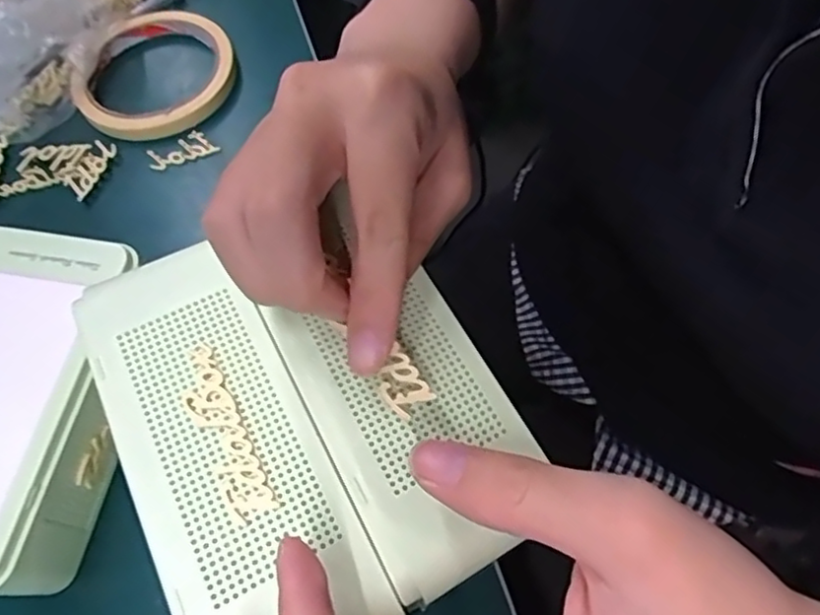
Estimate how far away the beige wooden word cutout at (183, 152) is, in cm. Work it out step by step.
Endpoints: (150, 168), (218, 146)
Real size: about 4.1 cm
Size in the image = sqrt((218 - 150)^2 + (168 - 146)^2) = 71 px
Focal length: about 650 px
Distance = focal length * real size / size in the image = 650 * 4.1 / 71 = 37.5 cm
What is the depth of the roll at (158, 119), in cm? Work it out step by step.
Endpoints: (70, 77), (234, 77)
Real size: about 9.7 cm
Size in the image = 234 - 70 = 164 px
Distance = focal length * real size / size in the image = 650 * 9.7 / 164 = 38.4 cm
